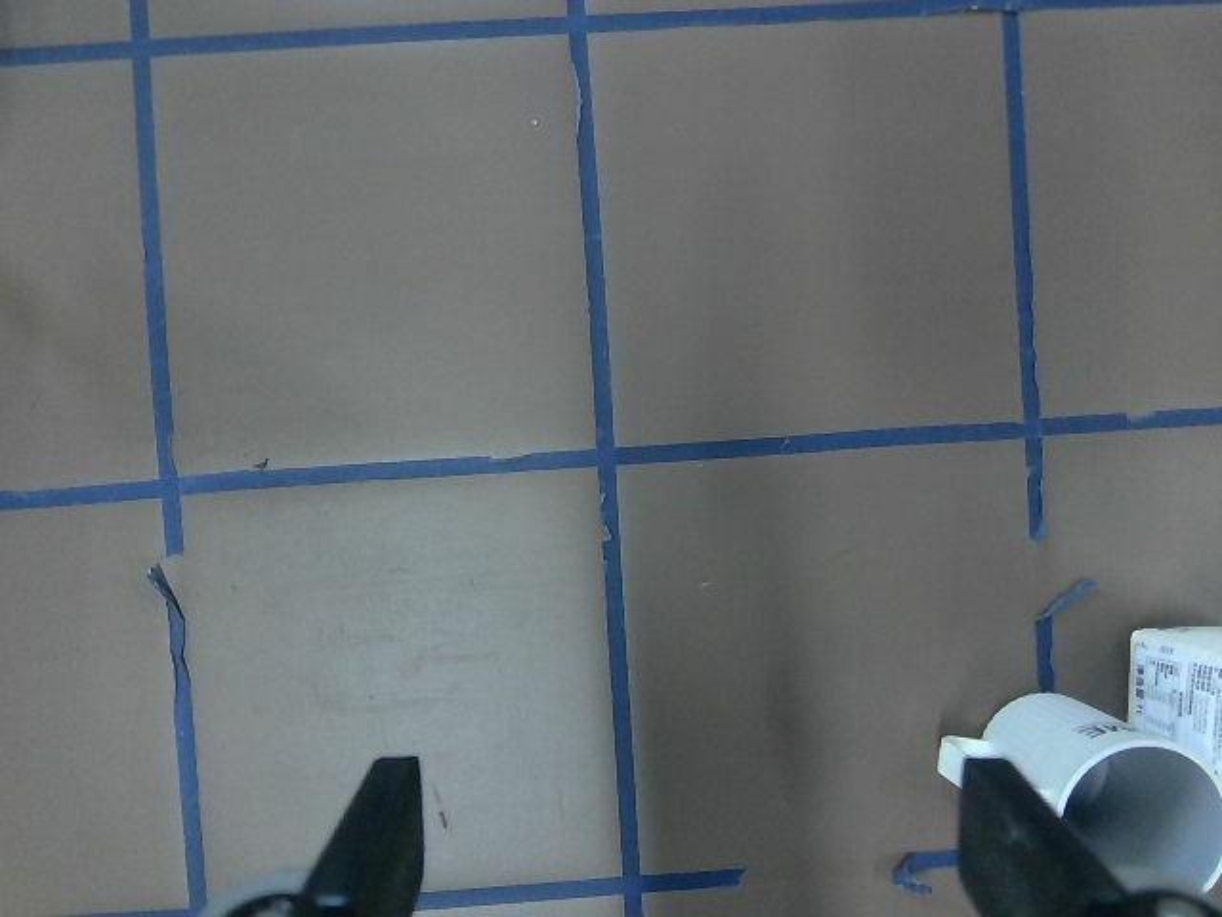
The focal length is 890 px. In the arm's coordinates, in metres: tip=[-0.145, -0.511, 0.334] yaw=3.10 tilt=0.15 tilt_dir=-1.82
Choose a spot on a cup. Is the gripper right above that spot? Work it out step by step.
Cup: pixel (1138, 797)
Spot straight below the gripper: (625, 587)
Offset right in the image ≈ 0.265 m
Offset up in the image ≈ -0.111 m
Image right, in the arm's axes = (cos(yaw), sin(yaw)) = (cos(3.10), sin(3.10)) = (-0.999, 0.042)
Image up, in the arm's axes = (-sin(yaw), cos(yaw)) = (-0.042, -0.999)
Move = offset right · image right + offset up · image up = 0.265 · (-0.999, 0.042) + (-0.111) · (-0.042, -0.999) = (-0.260, 0.122) m
Target = tip + move = (-0.145, -0.511) + (-0.260, 0.122) = (-0.405, -0.389) m
Length of the move = √((-0.260)² + 0.122²) = 0.287 m
Lined up (within 0.02 m)? 0.287 ≥ 0.02, so no
